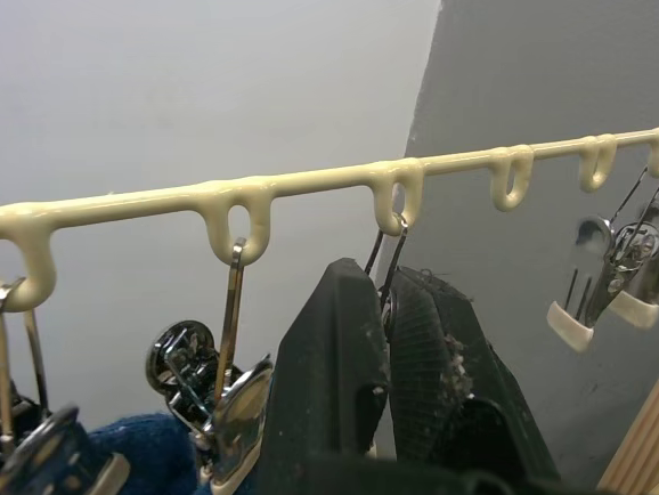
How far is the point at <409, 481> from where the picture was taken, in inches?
1.9 inches.
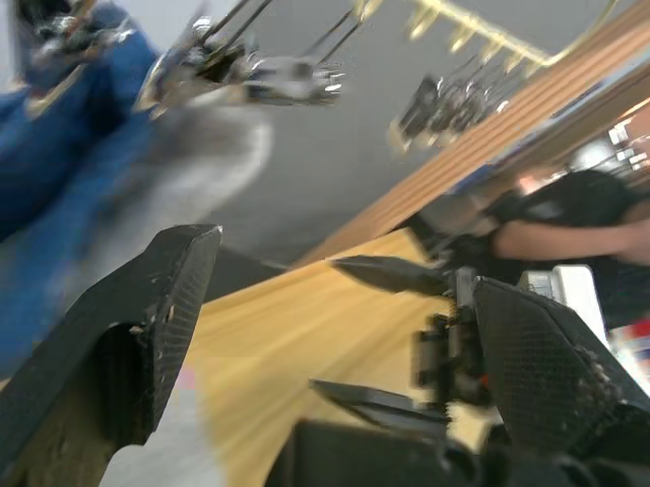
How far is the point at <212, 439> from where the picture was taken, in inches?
10.6 inches.
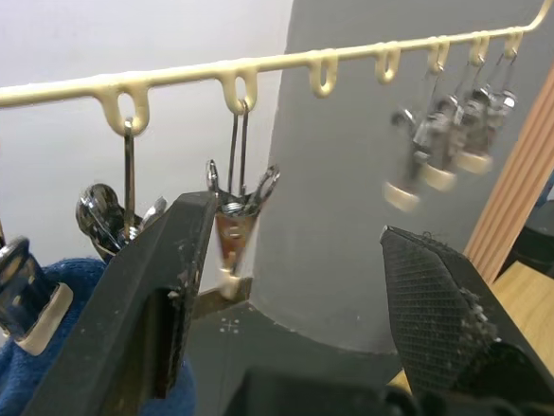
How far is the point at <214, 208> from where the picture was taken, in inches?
3.7 inches.
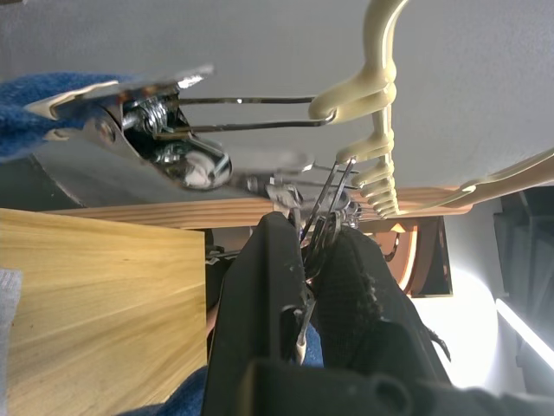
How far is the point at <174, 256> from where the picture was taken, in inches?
19.5 inches.
